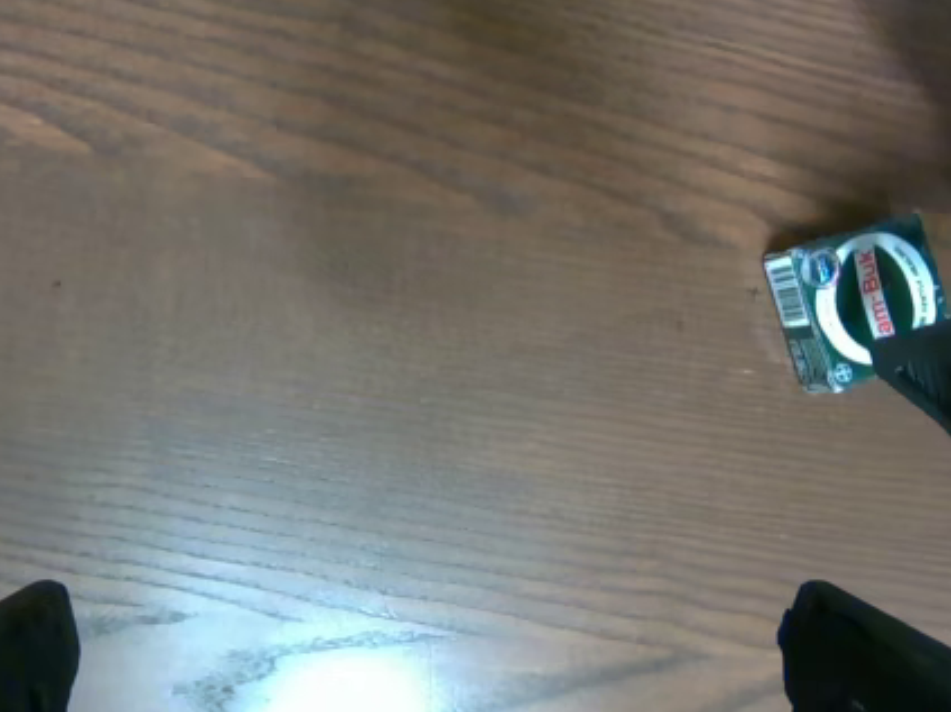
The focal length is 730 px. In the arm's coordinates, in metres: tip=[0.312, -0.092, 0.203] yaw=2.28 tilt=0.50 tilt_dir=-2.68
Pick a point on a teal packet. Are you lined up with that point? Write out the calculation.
Teal packet: pixel (857, 290)
Going straight down, the gripper lands at: (355, 462)
Offset right in the image ≈ 0.210 m
Offset up in the image ≈ 0.076 m
Image right, in the arm's axes = (cos(yaw), sin(yaw)) = (cos(2.28), sin(2.28)) = (-0.651, 0.759)
Image up, in the arm's axes = (-sin(yaw), cos(yaw)) = (-0.759, -0.651)
Move = offset right × image right + offset up × image up = 0.210 × (-0.651, 0.759) + 0.076 × (-0.759, -0.651) = (-0.194, 0.110) m
New position = tip + move = (0.312, -0.092) + (-0.194, 0.110) = (0.118, 0.018) m
Distance to move = √((-0.194)² + 0.110²) = 0.223 m
Lined up (within 0.02 m)? 0.223 ≥ 0.02, so no
